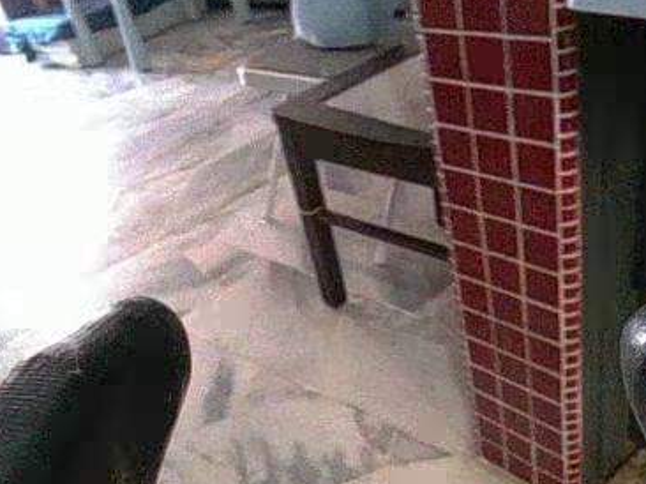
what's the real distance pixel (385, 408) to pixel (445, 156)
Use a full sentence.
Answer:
The vector from pixel (385, 408) to pixel (445, 156) has a length of 517 millimeters.
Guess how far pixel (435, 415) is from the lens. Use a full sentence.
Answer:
Measured from the camera, pixel (435, 415) is 1078 millimeters away.
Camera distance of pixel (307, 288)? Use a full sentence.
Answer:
From where the picture was taken, pixel (307, 288) is about 1418 millimeters away.
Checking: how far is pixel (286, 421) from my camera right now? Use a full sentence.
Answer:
Pixel (286, 421) sits 1133 millimeters from the camera.
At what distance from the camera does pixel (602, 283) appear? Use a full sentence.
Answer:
The distance from the camera to pixel (602, 283) is 731 millimeters.
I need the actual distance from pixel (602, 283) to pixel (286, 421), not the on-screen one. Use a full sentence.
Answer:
A string stretched from pixel (602, 283) to pixel (286, 421) would measure 584 millimeters.
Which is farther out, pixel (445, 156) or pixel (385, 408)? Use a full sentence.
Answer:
Out of pixel (445, 156) and pixel (385, 408), the one further from the camera is pixel (385, 408).
